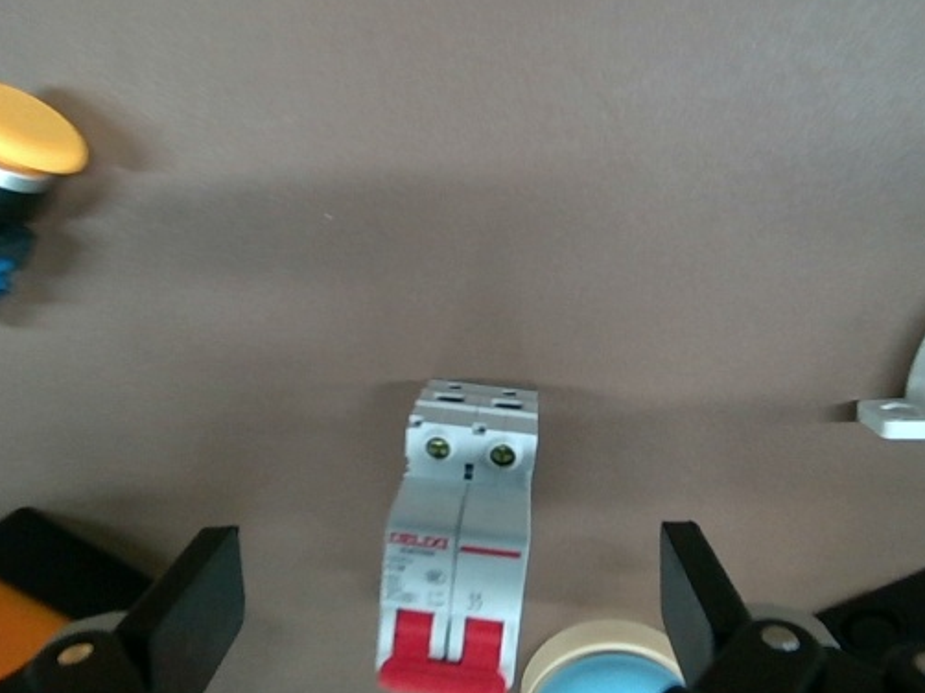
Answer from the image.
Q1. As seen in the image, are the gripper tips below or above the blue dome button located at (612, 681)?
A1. Above.

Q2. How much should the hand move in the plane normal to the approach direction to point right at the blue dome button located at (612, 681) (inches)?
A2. Right by 1.9 inches, down by 2.9 inches.

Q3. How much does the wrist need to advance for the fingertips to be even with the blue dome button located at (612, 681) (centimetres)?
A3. 5.2 centimetres.

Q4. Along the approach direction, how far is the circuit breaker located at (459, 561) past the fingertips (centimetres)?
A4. 1.1 centimetres.

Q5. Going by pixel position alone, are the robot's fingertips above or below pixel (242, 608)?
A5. Above.

